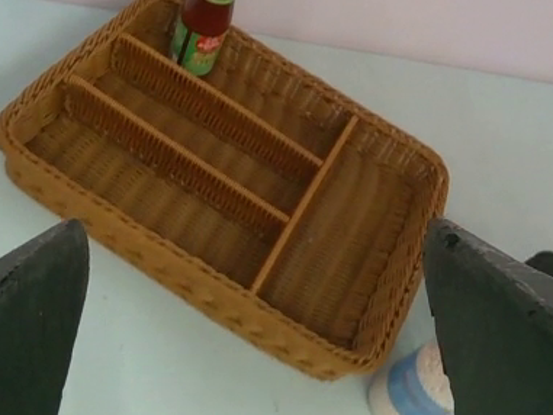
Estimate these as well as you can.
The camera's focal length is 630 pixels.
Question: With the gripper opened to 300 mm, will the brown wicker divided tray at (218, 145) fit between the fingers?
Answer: No

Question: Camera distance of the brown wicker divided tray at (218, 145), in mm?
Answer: About 670 mm from the camera.

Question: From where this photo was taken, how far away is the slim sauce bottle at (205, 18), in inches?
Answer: It's roughly 24.8 in from the lens.

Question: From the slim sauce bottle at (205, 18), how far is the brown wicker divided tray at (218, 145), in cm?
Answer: Approximately 13.5 cm.

